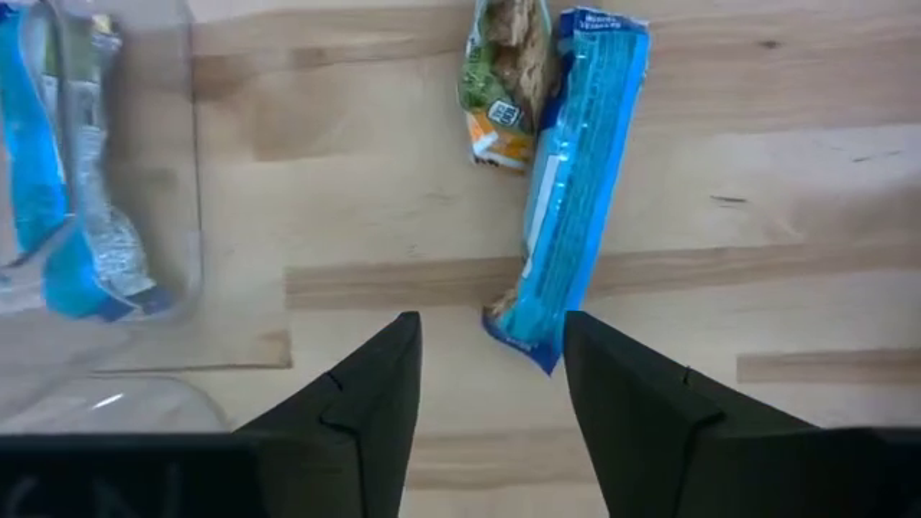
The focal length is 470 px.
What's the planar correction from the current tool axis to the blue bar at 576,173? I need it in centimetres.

right 2.9 centimetres / up 2.7 centimetres

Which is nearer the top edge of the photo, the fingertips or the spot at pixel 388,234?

the spot at pixel 388,234

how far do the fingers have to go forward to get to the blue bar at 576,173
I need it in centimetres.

roughly 6.5 centimetres

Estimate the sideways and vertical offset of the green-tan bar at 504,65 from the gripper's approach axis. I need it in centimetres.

right 0.4 centimetres / up 6.2 centimetres

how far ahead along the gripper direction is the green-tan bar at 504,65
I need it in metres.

roughly 0.077 metres

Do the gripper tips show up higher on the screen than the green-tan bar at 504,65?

no

